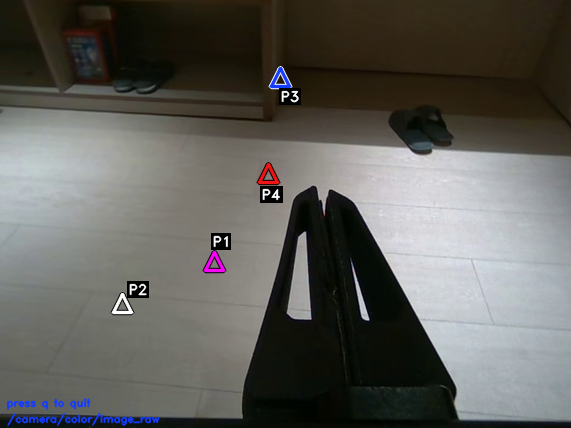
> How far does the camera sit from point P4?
Approx. 4.1 feet.
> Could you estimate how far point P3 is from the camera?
Approx. 5.3 feet.
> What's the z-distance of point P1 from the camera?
Approx. 3.2 feet.
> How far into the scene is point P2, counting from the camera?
Approx. 2.9 feet.
